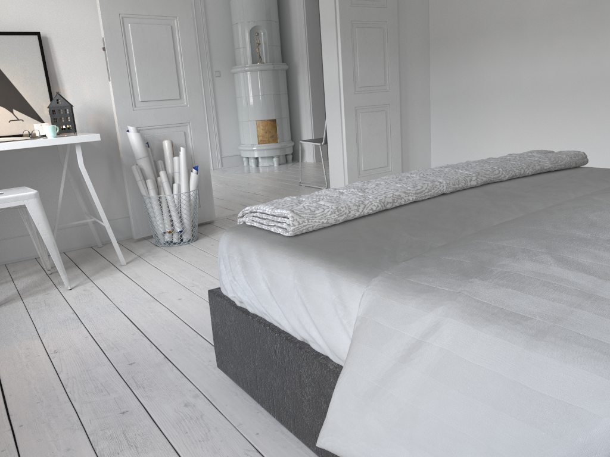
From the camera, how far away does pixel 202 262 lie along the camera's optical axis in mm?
3083

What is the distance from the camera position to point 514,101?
4.49 metres

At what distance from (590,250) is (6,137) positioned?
3026 millimetres

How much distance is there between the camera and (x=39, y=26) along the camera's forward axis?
3.25 metres

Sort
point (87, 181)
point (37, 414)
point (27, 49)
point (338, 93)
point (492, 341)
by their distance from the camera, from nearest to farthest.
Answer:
point (492, 341) < point (37, 414) < point (87, 181) < point (27, 49) < point (338, 93)

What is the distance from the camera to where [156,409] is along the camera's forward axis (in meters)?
1.61

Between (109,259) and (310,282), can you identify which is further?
(109,259)

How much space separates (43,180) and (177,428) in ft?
8.07

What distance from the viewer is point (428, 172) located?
1.84 m

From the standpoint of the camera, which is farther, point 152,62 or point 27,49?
point 152,62

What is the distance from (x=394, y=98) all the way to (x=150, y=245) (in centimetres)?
264

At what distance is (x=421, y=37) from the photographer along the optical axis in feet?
16.6

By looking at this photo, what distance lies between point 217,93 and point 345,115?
3.13m

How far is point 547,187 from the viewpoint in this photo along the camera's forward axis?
1.69m

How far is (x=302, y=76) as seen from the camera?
7105 mm

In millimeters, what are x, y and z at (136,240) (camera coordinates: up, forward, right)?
(-95, 3709, -1186)

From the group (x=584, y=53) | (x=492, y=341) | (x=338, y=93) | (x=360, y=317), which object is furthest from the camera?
(x=338, y=93)

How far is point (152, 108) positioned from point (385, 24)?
229cm

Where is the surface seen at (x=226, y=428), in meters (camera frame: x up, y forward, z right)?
(-0.57, 1.49, -0.22)

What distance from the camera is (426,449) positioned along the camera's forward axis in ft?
2.63

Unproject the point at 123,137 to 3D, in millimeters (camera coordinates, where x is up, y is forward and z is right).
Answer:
(588, 3488, -1198)

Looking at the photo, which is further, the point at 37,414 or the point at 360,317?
the point at 37,414

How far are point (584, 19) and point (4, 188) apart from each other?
4177 millimetres
